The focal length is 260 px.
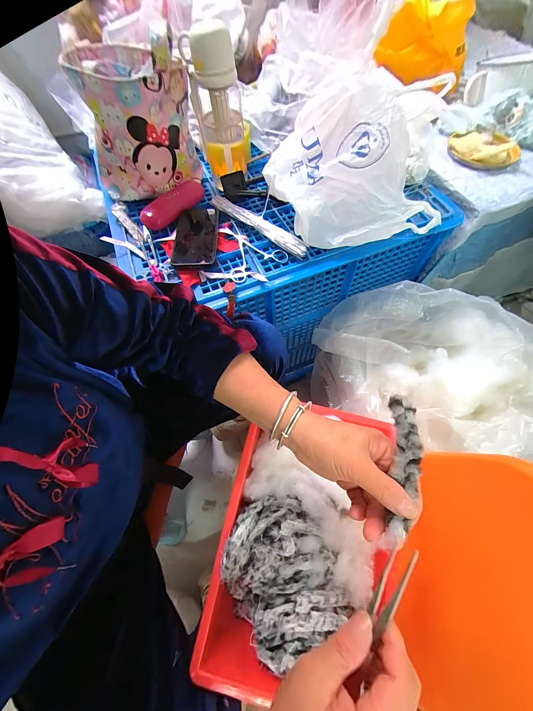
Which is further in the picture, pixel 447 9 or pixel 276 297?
pixel 447 9

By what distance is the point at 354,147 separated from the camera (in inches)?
16.20

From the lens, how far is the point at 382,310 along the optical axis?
1.648 ft

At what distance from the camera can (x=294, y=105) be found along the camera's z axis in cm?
49.5

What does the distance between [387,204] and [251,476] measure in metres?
0.500

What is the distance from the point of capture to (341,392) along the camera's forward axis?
0.551 meters

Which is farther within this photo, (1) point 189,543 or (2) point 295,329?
(1) point 189,543

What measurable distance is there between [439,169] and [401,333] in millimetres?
364

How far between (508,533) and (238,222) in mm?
614

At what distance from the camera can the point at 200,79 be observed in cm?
44.1

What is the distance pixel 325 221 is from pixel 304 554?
53.7 cm

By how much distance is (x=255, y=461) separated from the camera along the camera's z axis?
433 millimetres

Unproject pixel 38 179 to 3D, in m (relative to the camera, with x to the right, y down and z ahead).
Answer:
(-0.553, -0.427, 0.631)

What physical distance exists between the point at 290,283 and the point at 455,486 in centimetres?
39.2

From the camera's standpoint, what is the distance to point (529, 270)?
84.1 cm

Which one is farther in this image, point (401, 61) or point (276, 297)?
point (401, 61)

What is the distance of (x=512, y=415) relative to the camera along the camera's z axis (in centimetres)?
46.7

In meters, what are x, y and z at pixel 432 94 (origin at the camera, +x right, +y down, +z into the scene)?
(0.274, -0.431, 0.430)

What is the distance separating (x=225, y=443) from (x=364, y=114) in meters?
0.811

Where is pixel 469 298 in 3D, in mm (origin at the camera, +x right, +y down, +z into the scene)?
(391, -110, 502)

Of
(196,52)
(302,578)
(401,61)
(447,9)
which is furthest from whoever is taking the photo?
(401,61)

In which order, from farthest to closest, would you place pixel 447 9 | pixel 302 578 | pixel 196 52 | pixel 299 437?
pixel 447 9
pixel 196 52
pixel 302 578
pixel 299 437

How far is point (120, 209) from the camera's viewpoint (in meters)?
0.527
